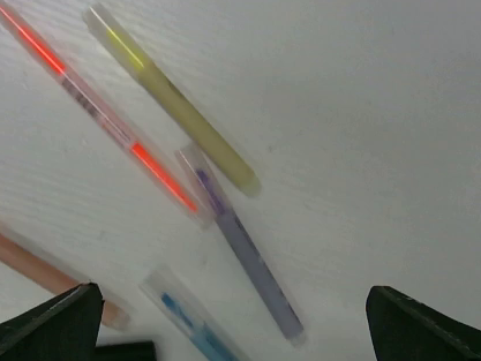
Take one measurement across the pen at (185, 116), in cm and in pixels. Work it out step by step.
Actual size ≈ 12.5 cm
Opposite edges: (88, 9), (256, 193)
Apparent size = √((256 - 88)² + (193 - 9)²) = 249 px
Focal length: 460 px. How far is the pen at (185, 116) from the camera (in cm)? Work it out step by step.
Depth = focal length × actual size / apparent size = 460 × 12.5 / 249 = 23.1 cm
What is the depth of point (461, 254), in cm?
25.2
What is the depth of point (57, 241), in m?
0.232
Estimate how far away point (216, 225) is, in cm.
23.9
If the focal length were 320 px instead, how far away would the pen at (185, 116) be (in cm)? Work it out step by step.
Depth = focal length × actual size / apparent size = 320 × 12.5 / 249 = 16.1 cm
